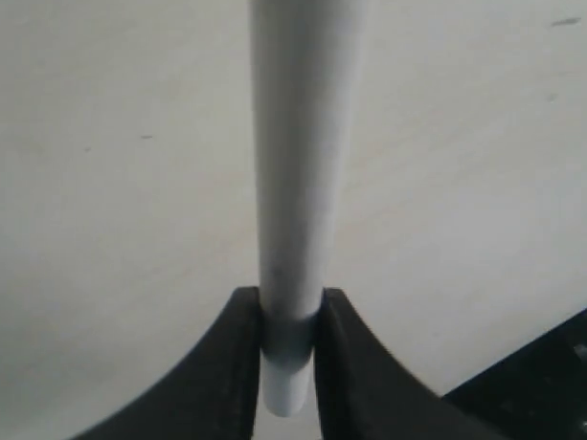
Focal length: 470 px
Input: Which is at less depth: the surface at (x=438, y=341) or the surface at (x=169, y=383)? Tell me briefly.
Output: The surface at (x=169, y=383).
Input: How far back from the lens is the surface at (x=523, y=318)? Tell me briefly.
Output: Depth: 0.30 metres.
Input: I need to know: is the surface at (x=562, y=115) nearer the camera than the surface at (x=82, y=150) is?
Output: no
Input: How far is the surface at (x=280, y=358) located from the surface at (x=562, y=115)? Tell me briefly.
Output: Just about 0.18 metres.
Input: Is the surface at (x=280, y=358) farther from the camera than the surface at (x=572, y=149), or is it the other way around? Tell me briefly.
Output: The surface at (x=572, y=149), by depth.
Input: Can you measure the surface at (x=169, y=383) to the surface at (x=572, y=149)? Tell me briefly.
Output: About 0.22 metres apart.
